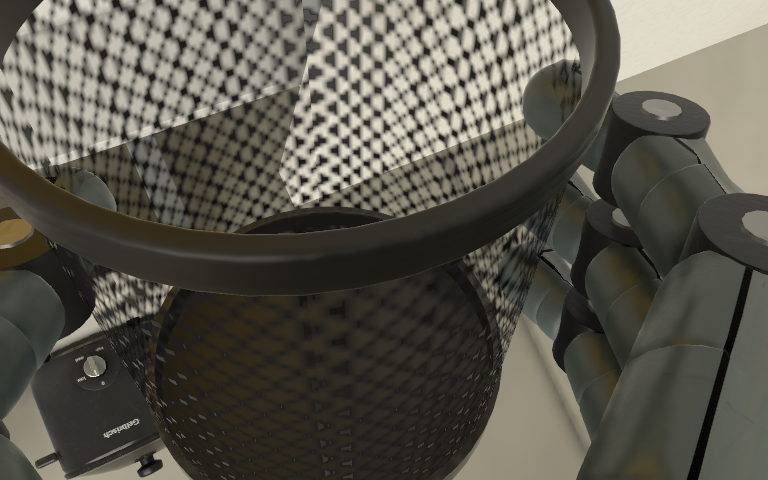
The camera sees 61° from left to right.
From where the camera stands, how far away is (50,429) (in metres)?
1.02

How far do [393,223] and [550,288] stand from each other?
0.07 meters

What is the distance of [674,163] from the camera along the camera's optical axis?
8.2cm

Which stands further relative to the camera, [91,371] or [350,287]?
[91,371]

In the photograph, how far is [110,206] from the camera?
4.54 inches

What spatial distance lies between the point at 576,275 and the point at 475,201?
0.06 meters

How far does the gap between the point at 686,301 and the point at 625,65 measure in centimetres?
48.2

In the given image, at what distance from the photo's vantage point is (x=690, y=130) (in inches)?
3.48

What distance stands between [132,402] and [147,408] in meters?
0.03

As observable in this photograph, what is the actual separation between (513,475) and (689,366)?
1603mm

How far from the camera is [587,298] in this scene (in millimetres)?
109

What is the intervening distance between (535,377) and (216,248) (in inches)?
63.92

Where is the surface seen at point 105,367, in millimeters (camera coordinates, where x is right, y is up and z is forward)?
(-429, -197, 1001)

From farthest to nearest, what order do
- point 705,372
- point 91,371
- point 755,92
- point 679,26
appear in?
point 91,371 → point 755,92 → point 679,26 → point 705,372

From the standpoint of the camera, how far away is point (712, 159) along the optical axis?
8.6cm

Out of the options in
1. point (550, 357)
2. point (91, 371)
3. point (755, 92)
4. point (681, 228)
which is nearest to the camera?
point (681, 228)

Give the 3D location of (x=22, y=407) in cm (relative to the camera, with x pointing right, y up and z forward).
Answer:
(-73.8, -34.2, 132.6)

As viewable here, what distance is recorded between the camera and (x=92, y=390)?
1.00 m

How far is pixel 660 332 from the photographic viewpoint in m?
0.06

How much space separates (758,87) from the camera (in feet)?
2.62

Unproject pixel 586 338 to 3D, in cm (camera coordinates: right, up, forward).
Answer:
(3.5, -1.7, 11.2)

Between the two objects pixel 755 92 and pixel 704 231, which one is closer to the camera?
pixel 704 231
